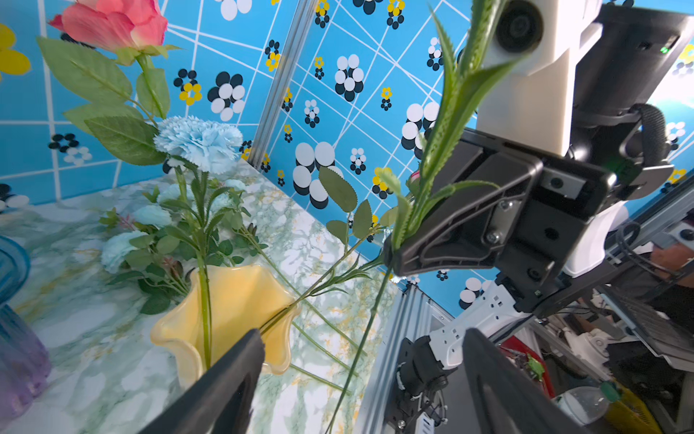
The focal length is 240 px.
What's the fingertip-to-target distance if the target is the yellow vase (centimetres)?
roughly 31.2 cm

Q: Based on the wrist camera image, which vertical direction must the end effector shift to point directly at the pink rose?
Shift up, then it points at the pink rose.

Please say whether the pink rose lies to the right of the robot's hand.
No

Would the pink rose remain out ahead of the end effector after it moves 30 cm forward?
No

